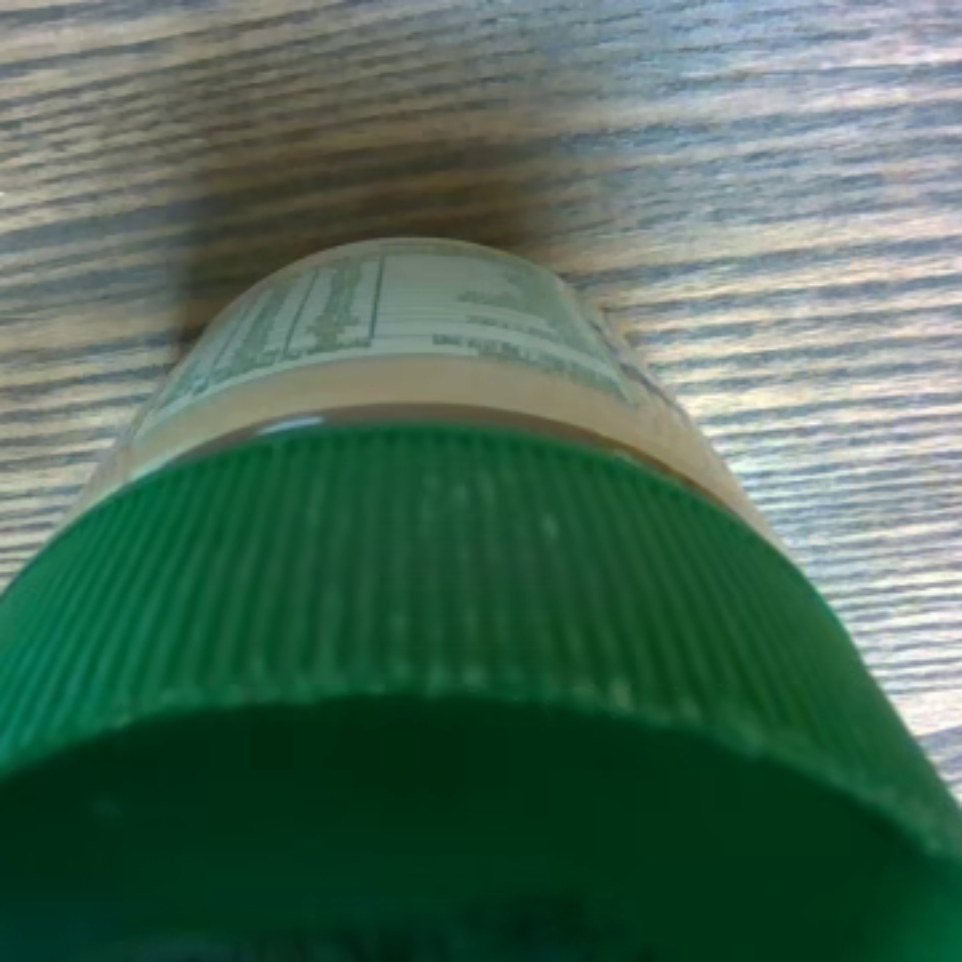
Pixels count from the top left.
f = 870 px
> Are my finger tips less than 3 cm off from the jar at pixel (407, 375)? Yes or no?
No
